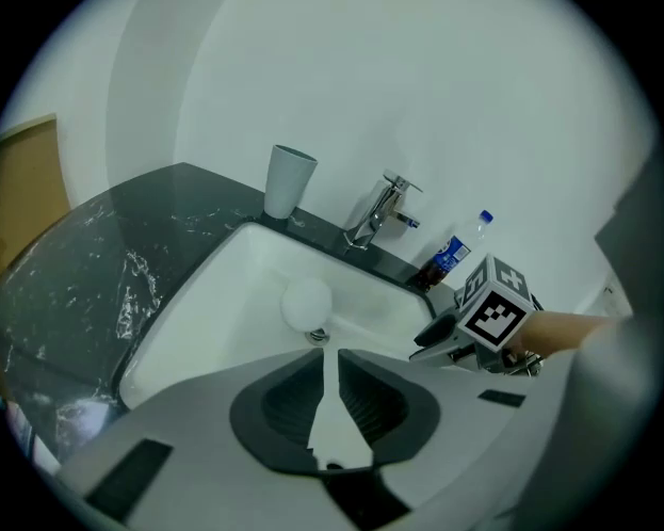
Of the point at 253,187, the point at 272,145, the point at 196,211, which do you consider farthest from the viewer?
the point at 253,187

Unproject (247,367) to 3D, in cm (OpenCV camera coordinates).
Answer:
(-4.3, 5.2, 6.8)

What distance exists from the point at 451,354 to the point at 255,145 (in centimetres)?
52.8

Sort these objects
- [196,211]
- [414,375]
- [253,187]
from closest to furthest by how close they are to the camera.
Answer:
[414,375]
[196,211]
[253,187]

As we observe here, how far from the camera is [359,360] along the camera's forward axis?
8.3cm

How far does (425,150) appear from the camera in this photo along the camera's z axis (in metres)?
0.280

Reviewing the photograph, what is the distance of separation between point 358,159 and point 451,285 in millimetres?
518

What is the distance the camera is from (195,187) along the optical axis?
0.903 feet

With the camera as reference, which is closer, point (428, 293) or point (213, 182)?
point (213, 182)

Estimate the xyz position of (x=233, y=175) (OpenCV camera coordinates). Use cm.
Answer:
(-24.3, -22.5, 33.4)

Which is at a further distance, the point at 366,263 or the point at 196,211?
the point at 366,263

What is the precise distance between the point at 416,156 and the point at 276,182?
0.298 meters

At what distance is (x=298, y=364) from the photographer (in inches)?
3.06

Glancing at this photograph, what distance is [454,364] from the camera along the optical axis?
17.0 centimetres

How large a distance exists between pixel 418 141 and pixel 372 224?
21.2 cm

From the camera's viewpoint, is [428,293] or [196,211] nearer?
[196,211]

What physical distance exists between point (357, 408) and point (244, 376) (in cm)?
6.7

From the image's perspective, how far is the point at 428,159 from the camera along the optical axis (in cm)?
29.0

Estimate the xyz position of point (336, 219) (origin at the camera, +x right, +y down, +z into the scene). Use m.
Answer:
(0.011, -0.117, 0.396)

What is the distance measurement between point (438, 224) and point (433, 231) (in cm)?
2.5

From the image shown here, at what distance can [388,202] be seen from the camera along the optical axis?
0.291 m

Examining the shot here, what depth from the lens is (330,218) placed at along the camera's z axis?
39.4 cm

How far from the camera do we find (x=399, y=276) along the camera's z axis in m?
0.390
